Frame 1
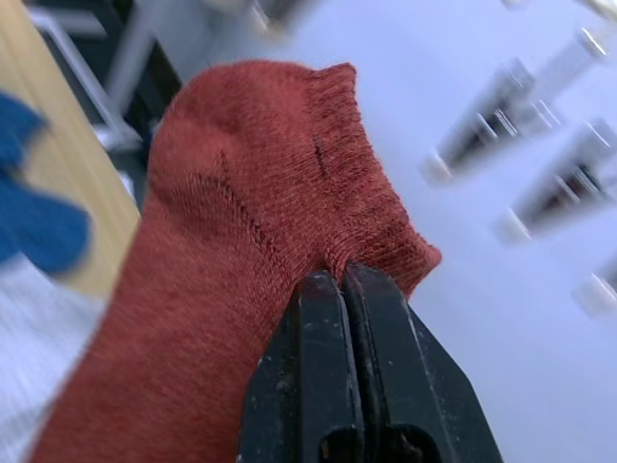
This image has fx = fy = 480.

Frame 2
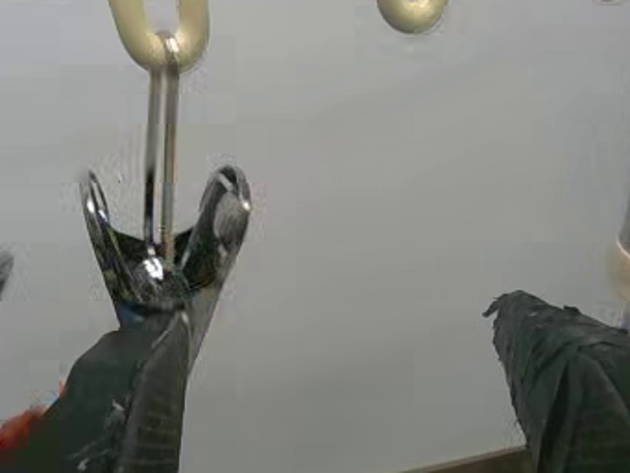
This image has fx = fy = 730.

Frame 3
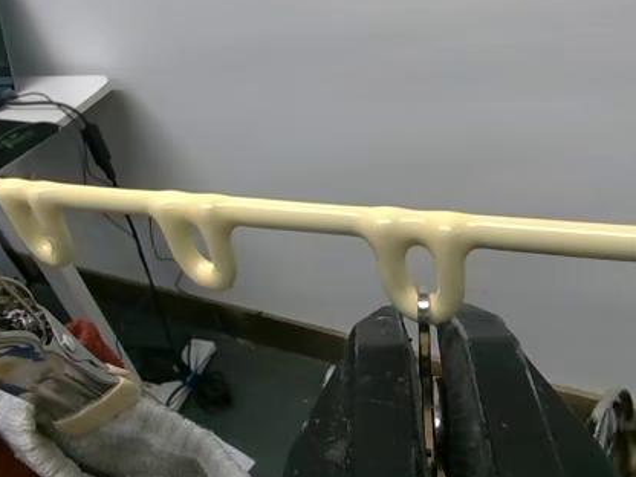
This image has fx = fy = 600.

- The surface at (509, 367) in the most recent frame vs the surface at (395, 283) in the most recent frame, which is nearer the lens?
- The surface at (509, 367) in the most recent frame
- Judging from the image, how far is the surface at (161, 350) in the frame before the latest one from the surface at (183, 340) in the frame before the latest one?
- About 1.4 cm
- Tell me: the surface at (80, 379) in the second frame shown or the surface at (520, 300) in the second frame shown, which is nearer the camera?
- The surface at (80, 379) in the second frame shown
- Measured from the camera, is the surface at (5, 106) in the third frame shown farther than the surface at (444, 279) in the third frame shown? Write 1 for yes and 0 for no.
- 1
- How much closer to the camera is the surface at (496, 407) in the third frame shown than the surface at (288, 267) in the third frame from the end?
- 3.9 cm
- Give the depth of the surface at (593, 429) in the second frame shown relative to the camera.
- About 7.7 cm
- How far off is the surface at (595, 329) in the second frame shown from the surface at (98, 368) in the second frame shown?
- About 5.8 cm
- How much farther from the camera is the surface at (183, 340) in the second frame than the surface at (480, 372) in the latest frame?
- 2.5 cm
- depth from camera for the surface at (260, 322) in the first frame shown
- About 10.2 cm
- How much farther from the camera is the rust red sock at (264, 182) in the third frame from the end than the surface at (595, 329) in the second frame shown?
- 2.6 cm
